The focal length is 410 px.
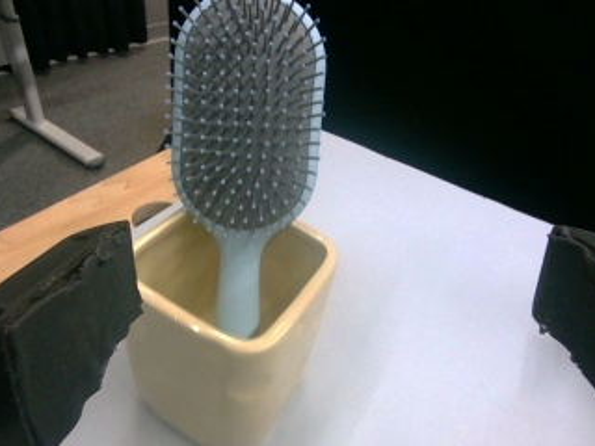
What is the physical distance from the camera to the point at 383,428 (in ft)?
0.815

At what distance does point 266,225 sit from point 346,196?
0.812 ft

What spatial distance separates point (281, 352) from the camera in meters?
0.164

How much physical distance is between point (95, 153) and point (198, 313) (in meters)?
1.381

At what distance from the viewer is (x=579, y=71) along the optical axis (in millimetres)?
591

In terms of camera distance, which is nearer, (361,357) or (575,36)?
(361,357)

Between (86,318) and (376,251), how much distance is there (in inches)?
12.68

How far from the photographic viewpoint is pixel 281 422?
0.242 meters

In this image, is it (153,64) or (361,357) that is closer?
(361,357)

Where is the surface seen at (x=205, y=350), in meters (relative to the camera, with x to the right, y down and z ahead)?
(-0.036, 0.050, 0.157)

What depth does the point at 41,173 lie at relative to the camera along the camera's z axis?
137.8 centimetres

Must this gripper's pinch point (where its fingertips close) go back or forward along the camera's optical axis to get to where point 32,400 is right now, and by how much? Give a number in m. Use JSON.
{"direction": "back", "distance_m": 0.056}

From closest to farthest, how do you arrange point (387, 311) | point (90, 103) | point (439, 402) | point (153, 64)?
point (439, 402) < point (387, 311) < point (90, 103) < point (153, 64)

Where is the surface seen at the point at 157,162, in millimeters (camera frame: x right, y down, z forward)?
(-161, -69, 462)

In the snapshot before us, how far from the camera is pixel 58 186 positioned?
4.415 feet

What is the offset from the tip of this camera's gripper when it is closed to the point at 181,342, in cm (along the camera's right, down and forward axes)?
(-5.7, 4.1, 5.0)

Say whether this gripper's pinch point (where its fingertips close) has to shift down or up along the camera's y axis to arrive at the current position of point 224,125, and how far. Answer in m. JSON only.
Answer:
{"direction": "up", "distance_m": 0.051}

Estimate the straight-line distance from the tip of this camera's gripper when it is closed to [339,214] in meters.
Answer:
0.295

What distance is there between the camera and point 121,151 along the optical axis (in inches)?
61.12

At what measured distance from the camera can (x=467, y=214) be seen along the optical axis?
0.441 m

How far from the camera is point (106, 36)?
2104 mm

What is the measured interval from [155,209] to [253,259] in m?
0.209

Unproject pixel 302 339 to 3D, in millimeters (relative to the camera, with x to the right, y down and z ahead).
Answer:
(2, 55, 190)

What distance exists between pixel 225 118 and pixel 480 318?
0.267 m

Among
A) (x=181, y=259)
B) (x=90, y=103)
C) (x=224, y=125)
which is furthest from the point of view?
(x=90, y=103)

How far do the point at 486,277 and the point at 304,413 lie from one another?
21.7 centimetres

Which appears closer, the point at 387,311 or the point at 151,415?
the point at 151,415
